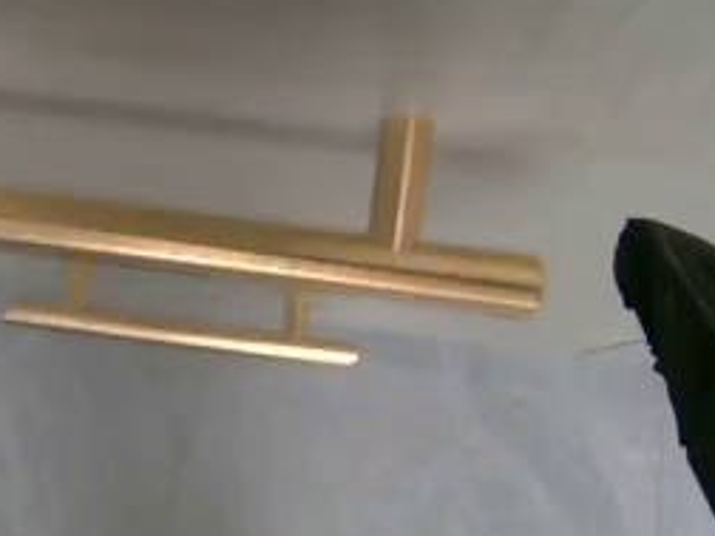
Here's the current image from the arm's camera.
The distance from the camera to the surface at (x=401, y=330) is 592 mm.
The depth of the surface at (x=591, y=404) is 608 mm.
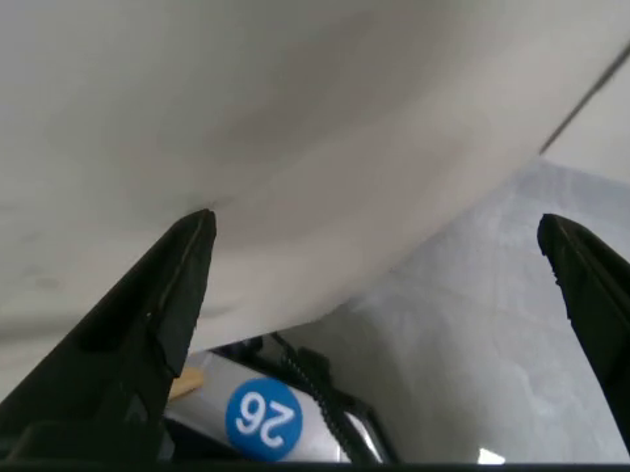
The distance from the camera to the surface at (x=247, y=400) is 530 mm.
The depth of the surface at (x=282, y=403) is 519 mm.
